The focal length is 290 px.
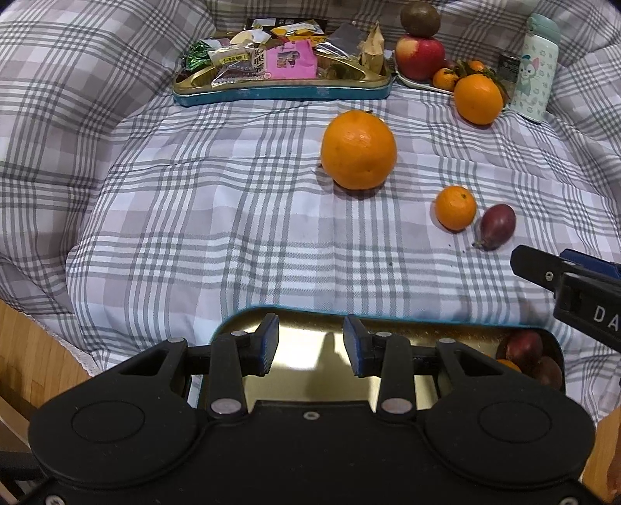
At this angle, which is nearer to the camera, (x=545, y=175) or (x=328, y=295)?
(x=328, y=295)

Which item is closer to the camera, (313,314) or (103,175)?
(313,314)

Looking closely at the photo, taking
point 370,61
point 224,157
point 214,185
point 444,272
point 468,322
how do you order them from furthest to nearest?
1. point 370,61
2. point 224,157
3. point 214,185
4. point 444,272
5. point 468,322

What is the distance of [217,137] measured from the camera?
0.29 metres

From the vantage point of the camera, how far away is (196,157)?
0.28 m

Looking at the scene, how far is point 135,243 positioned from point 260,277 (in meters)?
0.13

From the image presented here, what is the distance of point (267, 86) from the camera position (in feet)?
1.03

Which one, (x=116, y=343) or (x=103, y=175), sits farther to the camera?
(x=103, y=175)

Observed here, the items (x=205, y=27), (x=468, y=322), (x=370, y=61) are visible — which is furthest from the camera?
(x=205, y=27)

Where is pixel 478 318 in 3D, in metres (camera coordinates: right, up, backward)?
(0.135, -0.053, -0.202)

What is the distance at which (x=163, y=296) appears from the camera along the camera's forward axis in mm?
214

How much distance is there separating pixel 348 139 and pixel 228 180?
0.12 m

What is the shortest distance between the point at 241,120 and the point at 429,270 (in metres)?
0.27

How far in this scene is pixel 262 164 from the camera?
0.902 feet

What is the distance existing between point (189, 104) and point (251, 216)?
0.714ft

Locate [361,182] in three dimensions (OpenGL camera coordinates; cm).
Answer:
(4.1, 5.8, -23.3)

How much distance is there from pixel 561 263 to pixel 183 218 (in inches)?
11.43

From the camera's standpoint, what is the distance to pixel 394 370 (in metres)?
0.08

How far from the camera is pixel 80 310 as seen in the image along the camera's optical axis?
212 mm

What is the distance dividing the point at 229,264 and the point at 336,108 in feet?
0.72

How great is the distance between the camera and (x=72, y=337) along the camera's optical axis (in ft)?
0.93

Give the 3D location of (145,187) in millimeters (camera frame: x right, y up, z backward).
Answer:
(-175, 68, -262)

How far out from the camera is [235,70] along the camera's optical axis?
299mm
